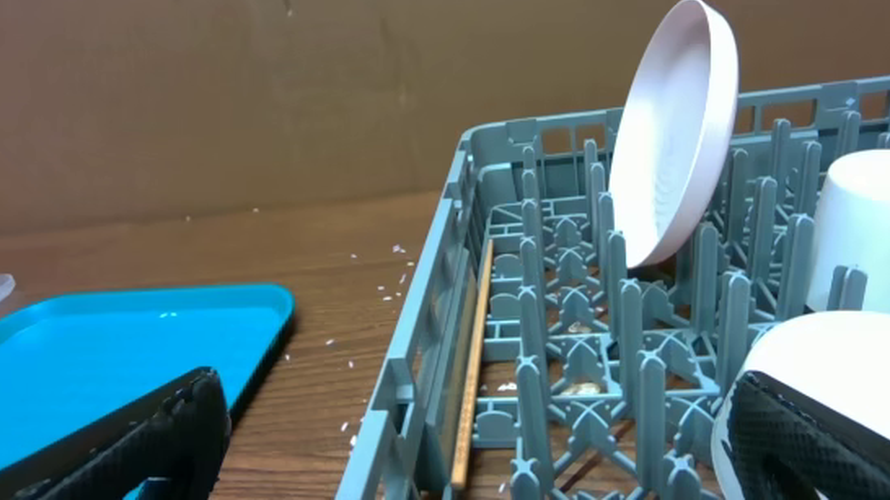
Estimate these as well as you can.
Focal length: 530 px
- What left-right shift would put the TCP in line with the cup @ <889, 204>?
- right 20.7 centimetres
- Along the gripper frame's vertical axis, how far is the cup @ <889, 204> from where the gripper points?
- down 3.8 centimetres
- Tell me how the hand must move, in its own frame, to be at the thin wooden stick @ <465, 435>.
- left 0.6 centimetres, down 15.6 centimetres, forward 13.2 centimetres
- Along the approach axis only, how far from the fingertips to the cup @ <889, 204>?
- 16.9 centimetres
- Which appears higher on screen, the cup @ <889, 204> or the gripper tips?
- the cup @ <889, 204>
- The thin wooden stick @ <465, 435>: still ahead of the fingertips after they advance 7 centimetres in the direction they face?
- yes
